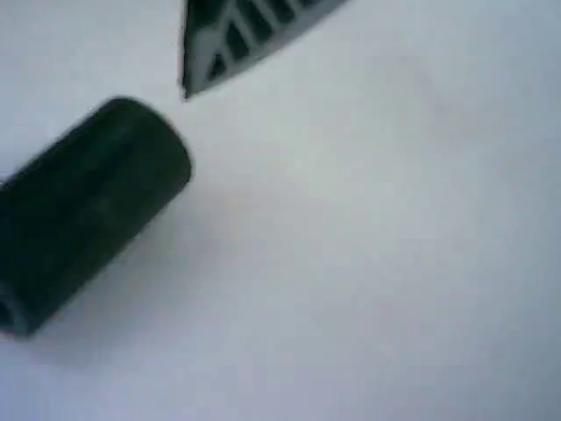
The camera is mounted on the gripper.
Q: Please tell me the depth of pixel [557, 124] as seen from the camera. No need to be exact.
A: 16cm.
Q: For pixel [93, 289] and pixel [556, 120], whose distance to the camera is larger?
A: Pixel [93, 289].
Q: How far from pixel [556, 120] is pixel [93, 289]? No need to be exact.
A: 22cm.
